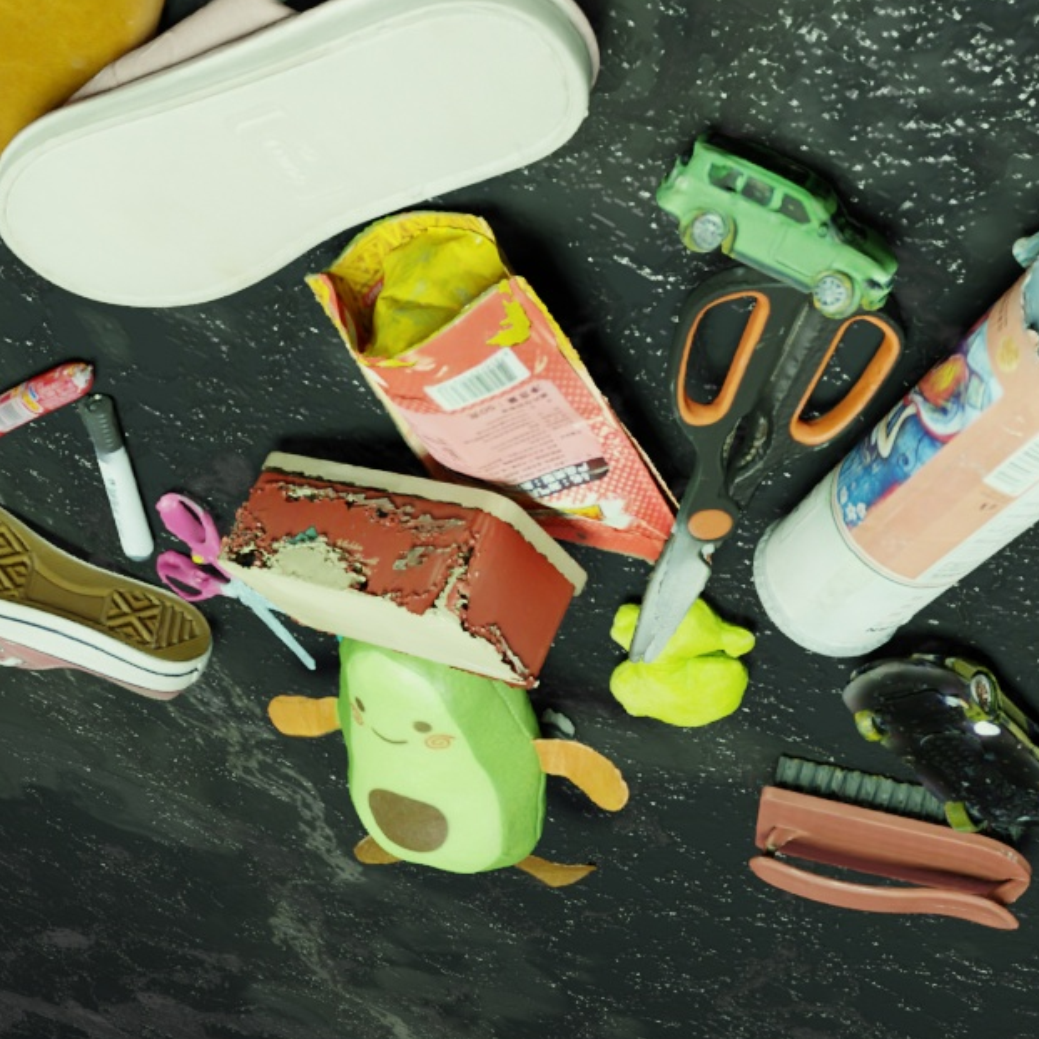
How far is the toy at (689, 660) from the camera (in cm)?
80.5
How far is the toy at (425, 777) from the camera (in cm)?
86.6
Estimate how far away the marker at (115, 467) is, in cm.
85.2
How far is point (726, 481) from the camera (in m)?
0.645
